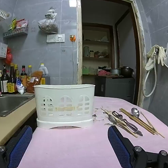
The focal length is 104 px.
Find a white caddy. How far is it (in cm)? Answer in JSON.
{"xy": [65, 106], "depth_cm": 29.6}
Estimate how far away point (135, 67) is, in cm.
125.1
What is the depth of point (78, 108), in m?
0.30
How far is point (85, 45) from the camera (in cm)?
209.5
